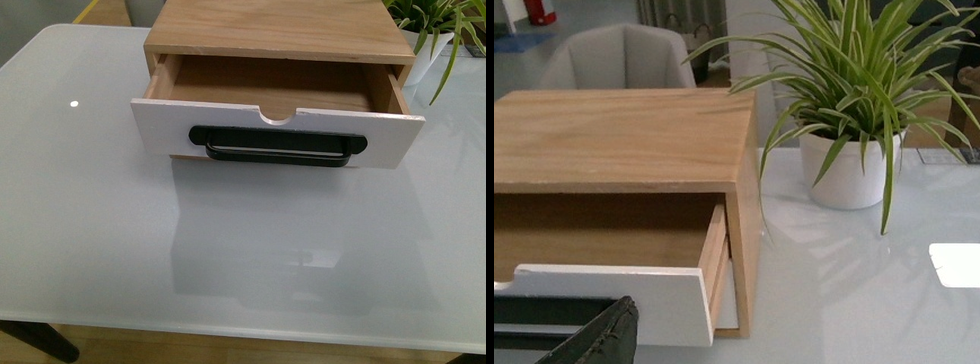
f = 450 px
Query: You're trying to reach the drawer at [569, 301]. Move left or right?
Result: Left, judging by the image.
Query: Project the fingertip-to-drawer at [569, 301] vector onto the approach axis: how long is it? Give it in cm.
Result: 18.0 centimetres or so.
